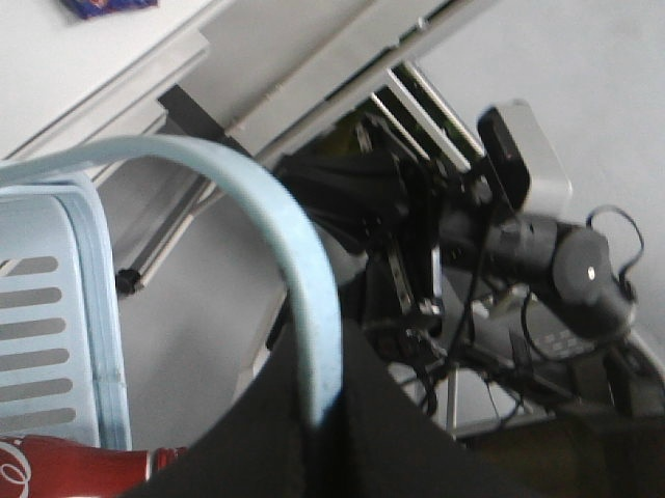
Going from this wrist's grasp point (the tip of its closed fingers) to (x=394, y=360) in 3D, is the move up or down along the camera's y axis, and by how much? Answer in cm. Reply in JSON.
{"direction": "down", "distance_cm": 9.3}

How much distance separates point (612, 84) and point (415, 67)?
0.357m

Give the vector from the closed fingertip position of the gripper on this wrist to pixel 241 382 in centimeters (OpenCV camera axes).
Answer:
(-7.1, 11.5, 34.8)

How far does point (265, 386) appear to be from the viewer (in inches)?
3.38

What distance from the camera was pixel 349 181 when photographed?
0.308 m

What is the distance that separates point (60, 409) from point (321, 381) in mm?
264

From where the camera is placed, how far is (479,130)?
0.314m

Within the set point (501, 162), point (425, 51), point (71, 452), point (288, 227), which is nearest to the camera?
point (288, 227)

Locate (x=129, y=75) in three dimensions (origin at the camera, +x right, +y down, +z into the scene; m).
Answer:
(-0.217, -0.170, 0.590)

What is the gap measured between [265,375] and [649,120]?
1.096 metres

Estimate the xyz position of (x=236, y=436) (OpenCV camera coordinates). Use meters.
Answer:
(-0.011, 0.030, 0.071)

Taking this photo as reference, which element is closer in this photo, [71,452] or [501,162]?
[71,452]

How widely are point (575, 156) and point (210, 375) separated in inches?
39.51

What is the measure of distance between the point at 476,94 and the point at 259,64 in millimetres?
658

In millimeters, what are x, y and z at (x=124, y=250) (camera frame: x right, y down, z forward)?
(-501, 70, 1320)

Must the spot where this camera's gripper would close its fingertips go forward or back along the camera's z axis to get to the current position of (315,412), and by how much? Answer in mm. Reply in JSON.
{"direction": "back", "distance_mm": 34}

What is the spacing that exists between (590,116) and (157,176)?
3.713ft

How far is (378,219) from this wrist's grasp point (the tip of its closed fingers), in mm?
196

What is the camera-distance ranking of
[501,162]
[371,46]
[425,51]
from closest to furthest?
[501,162] < [425,51] < [371,46]

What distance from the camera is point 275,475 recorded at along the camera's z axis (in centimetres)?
6.1

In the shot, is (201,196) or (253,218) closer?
(253,218)

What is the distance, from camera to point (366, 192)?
0.306 m

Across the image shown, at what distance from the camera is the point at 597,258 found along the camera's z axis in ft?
1.284

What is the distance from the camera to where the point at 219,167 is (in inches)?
3.60

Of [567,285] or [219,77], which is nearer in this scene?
[567,285]

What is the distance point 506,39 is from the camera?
939mm

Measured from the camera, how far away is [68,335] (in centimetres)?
29.0
